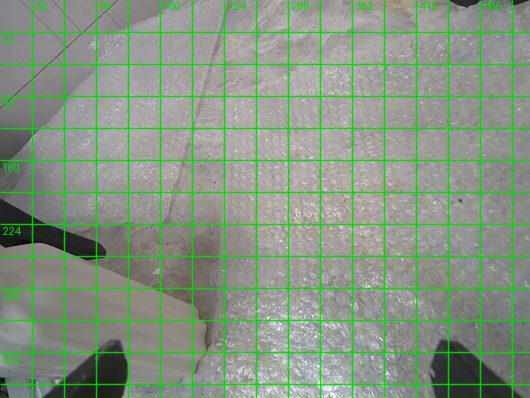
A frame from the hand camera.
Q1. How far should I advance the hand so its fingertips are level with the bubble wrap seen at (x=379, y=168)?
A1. ~195 mm

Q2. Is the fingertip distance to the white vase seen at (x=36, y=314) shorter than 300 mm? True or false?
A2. True

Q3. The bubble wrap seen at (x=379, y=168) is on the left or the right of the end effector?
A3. Right

